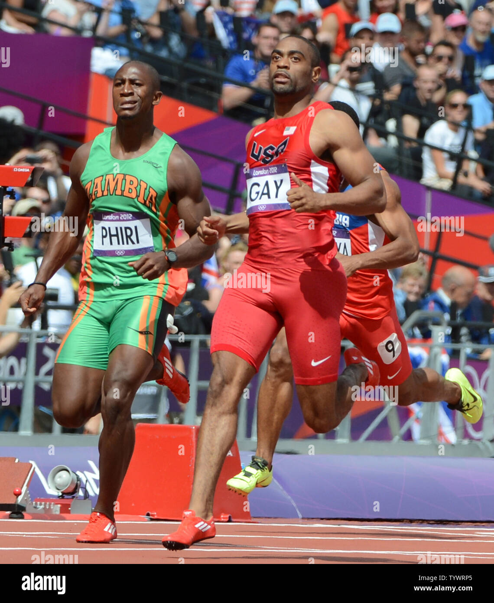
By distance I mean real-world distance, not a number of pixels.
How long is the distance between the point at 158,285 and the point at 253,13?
1061 centimetres

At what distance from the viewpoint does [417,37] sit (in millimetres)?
16578

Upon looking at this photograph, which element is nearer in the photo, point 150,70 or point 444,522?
point 150,70

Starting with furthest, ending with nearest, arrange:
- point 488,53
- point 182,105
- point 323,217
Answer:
point 488,53 → point 182,105 → point 323,217

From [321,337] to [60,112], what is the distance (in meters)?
9.11

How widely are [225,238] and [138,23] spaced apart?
4.38m

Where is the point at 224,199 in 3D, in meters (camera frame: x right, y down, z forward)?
(-0.29, -1.31, 14.34)

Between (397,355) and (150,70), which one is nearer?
(150,70)

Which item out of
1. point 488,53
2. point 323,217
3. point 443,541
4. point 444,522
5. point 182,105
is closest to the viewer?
point 323,217

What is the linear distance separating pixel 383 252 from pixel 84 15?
8.76m

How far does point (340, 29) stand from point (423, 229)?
378cm

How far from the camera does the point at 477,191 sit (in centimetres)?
1541

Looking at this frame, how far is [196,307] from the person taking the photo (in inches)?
422

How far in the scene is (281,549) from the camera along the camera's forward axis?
6.20m

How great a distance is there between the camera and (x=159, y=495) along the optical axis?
882 cm

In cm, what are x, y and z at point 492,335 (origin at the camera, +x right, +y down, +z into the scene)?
(258, 36, 1177)

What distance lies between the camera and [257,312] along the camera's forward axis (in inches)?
235

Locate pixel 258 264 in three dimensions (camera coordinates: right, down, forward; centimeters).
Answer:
(6, -20, 611)

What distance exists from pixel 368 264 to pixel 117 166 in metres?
1.85

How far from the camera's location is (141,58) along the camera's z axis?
1481 centimetres

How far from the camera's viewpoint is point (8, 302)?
9.86m

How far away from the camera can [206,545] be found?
635 cm

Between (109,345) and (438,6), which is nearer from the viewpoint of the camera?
(109,345)
